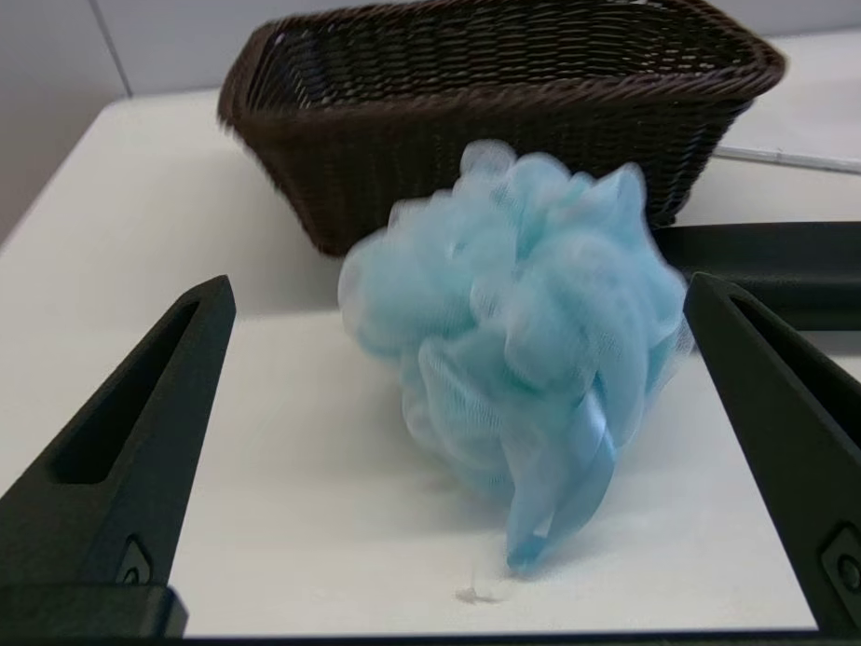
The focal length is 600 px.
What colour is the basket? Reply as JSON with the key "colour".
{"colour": "dark brown"}
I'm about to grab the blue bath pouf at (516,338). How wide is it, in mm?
123 millimeters
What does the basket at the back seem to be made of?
It seems to be made of woven wicker or a wicker-like material.
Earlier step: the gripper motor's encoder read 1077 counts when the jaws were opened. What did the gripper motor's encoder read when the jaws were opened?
1077 counts
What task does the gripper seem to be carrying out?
Picking up or placing a bath pouf
